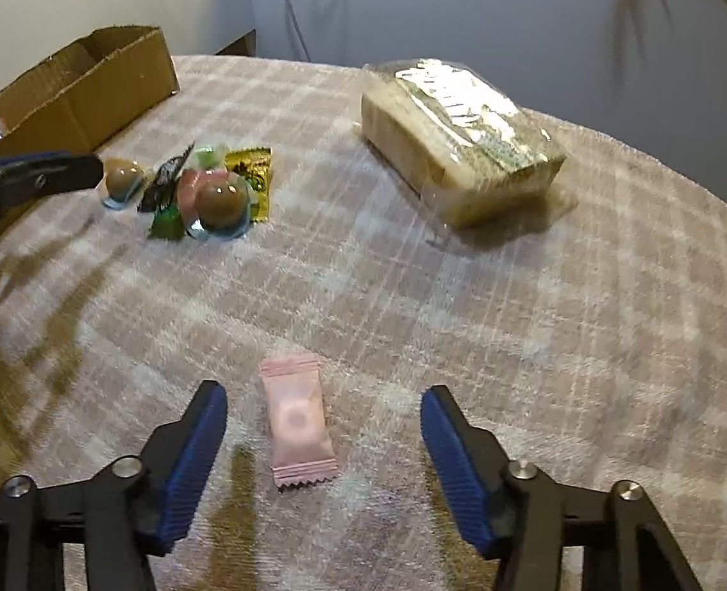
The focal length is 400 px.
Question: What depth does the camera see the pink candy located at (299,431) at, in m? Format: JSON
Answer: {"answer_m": 0.134}

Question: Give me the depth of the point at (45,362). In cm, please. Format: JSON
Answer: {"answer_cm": 14.9}

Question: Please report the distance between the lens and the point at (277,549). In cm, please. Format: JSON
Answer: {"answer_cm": 11.5}

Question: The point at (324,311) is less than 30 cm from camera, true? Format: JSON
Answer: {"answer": true}

